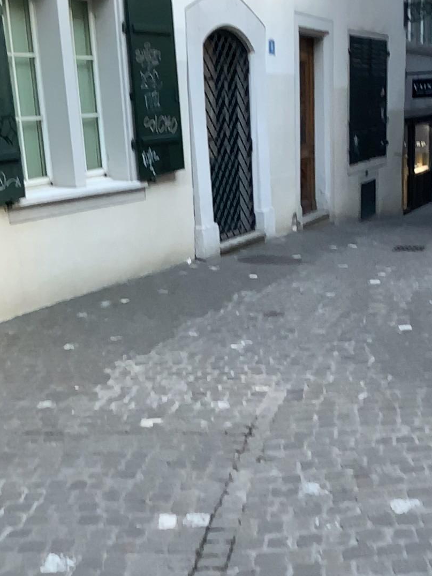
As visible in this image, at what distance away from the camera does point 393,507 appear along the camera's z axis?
302 centimetres

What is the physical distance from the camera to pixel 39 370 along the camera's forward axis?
506cm

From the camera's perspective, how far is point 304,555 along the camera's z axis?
9.05 ft

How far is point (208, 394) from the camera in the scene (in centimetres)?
457

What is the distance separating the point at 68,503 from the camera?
10.8 feet

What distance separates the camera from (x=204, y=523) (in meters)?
3.08

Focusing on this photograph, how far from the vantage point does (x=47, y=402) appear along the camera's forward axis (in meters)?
4.50

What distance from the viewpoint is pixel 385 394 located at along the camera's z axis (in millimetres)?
4299

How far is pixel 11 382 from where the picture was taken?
15.9 ft
